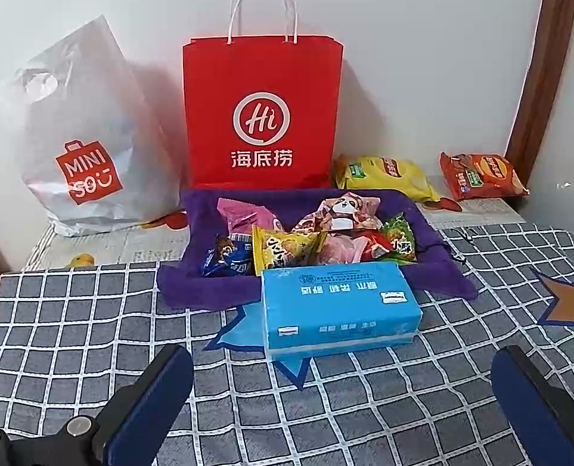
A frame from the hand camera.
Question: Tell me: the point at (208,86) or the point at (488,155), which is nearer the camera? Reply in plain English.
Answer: Out of the point at (208,86) and the point at (488,155), closest to the camera is the point at (208,86).

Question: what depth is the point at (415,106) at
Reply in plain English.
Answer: In camera coordinates, the point at (415,106) has a depth of 0.66 m.

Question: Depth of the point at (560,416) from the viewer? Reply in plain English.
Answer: The image puts the point at (560,416) at a depth of 0.06 m.

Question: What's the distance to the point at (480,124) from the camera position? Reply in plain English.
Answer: The camera sees the point at (480,124) at a depth of 0.69 m.

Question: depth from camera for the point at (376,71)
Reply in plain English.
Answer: The point at (376,71) sits 0.61 m from the camera.

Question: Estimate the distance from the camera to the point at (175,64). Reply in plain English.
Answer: The distance between the lens and the point at (175,64) is 0.55 m.

